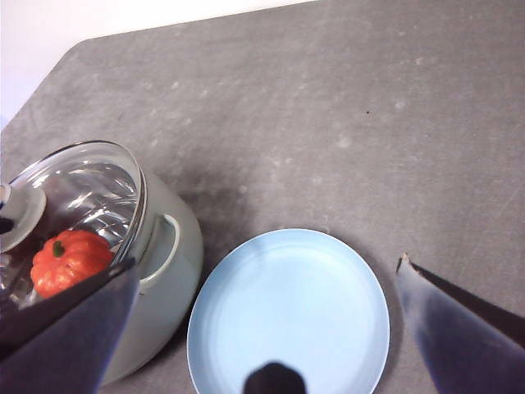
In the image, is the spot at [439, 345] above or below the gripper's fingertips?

below

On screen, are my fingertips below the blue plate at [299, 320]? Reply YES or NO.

NO

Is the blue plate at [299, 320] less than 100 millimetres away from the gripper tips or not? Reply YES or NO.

YES

